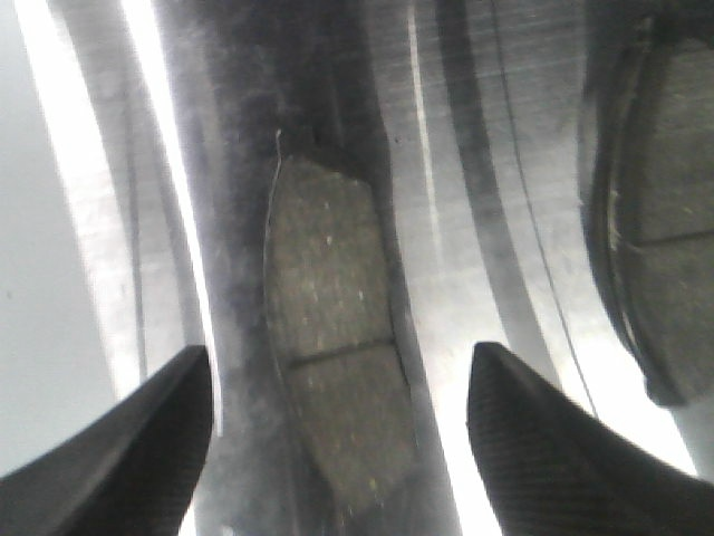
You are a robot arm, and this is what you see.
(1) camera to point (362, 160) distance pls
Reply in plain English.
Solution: Point (362, 160) sits about 15.6 cm away.
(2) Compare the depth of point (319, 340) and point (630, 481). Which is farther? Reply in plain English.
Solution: I think point (319, 340).
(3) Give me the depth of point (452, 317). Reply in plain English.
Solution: Roughly 16.7 cm.
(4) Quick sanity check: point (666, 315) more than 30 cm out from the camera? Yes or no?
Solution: no
